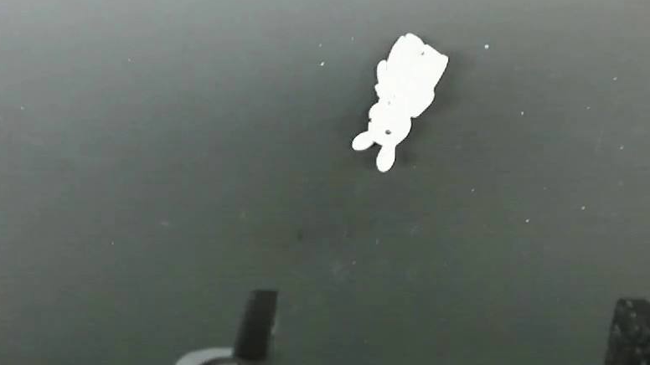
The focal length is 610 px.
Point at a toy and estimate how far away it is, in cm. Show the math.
Pixel: (410, 81)
Edges: (363, 150), (428, 45)
Apparent size = √((428 - 363)² + (150 - 45)²) = 123 px
Real size ≈ 9.3 cm
Distance from the camera = focal length × real size / apparent size = 610 × 9.3 / 123 = 46.1 cm
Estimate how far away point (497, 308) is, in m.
0.567
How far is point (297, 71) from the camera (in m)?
0.464
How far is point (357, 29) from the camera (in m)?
0.448
